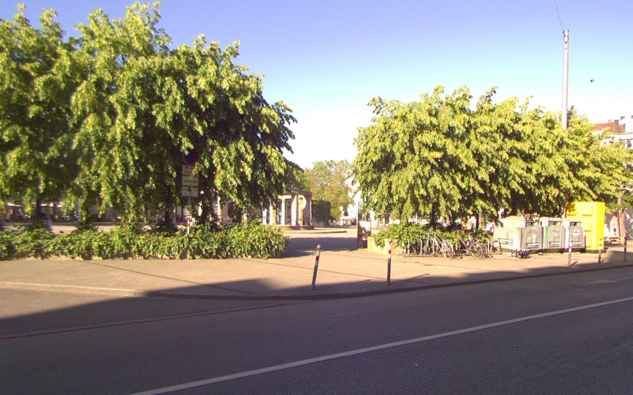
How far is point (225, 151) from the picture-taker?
1337 centimetres

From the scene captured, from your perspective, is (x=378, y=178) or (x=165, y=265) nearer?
(x=165, y=265)

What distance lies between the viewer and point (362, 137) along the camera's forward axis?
18.4 metres

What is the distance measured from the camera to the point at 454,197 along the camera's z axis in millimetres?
15482

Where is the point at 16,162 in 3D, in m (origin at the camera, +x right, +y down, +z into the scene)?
(-8.75, -0.97, 12.05)

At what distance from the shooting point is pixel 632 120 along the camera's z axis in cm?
6928

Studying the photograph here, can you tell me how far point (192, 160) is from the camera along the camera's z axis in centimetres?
1395

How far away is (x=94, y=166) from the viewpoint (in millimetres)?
12528

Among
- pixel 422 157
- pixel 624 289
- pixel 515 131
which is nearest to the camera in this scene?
pixel 624 289

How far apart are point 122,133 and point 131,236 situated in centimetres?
337

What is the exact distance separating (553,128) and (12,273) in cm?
2121

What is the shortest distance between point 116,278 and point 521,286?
9315 millimetres

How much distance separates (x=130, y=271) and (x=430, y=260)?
937 cm

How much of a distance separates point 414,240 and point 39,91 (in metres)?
13.3

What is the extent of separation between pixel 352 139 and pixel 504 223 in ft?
25.3

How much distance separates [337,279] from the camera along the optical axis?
391 inches

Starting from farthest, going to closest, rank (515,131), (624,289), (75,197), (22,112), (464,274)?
(515,131) → (75,197) → (22,112) → (464,274) → (624,289)

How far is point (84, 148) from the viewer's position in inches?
508

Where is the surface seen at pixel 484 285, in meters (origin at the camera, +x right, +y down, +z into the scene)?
(3.99, 2.00, 9.11)

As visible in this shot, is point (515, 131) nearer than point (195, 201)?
No

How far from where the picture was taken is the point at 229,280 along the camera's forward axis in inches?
365

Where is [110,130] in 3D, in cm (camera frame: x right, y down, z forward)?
(-584, -182, 1164)

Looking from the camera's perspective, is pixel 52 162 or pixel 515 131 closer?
pixel 52 162
